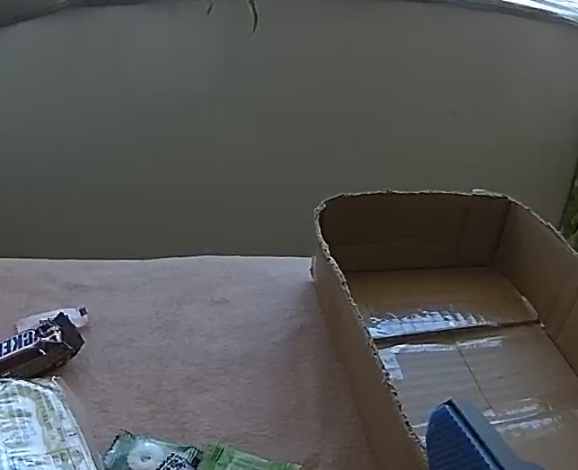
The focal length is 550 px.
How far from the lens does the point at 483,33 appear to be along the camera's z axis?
2.487ft

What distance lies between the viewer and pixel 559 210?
934 millimetres

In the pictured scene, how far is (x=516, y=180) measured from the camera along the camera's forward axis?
890 mm

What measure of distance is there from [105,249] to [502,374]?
2.160 feet

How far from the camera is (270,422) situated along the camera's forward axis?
0.937 ft

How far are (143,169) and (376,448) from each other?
60.9cm

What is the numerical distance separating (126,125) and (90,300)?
43.6cm

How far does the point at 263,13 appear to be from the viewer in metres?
0.703

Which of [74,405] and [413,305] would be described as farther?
[413,305]

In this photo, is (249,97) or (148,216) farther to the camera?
(148,216)

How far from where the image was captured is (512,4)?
0.742 m

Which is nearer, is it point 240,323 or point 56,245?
point 240,323

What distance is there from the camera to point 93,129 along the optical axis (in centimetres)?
73.6

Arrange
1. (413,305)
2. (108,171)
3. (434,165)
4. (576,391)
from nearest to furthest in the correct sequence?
(576,391)
(413,305)
(108,171)
(434,165)

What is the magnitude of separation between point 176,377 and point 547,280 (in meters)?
0.262

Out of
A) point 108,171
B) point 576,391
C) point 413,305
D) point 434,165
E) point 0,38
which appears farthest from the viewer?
point 434,165

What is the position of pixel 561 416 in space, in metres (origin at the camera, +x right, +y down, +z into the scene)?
(0.167, 0.105, 0.291)

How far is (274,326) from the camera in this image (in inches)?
14.00

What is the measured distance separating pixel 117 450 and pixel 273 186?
598 mm

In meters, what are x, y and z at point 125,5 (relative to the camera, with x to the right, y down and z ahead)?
(-0.207, -0.305, 0.665)

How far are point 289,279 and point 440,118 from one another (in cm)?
51.8

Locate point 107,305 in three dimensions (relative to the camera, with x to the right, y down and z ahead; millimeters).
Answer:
(-123, 49, 361)

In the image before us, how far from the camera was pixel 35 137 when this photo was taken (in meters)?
0.724
